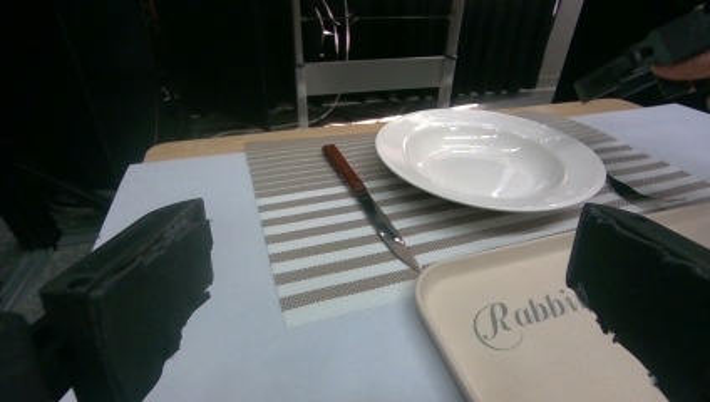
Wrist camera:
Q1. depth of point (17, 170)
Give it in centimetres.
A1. 105.6 centimetres.

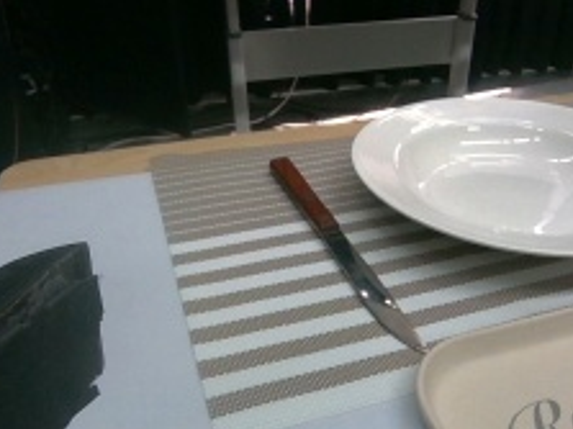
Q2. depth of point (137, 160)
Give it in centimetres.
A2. 47.4 centimetres.

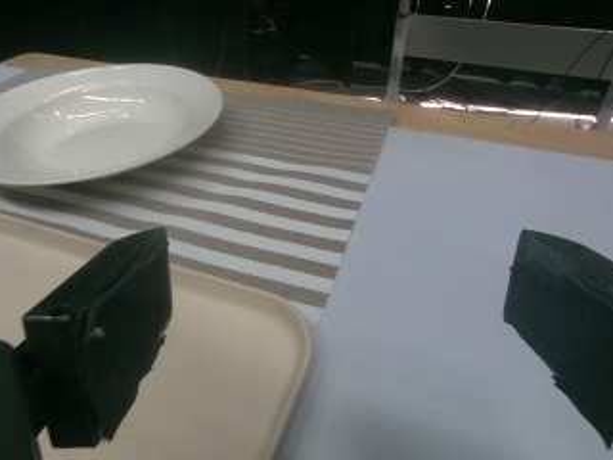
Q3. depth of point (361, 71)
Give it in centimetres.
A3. 205.0 centimetres.

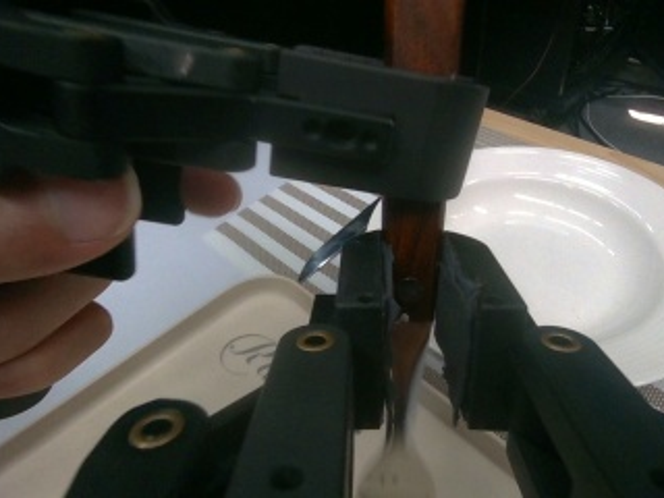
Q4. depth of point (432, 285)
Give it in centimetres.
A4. 9.2 centimetres.

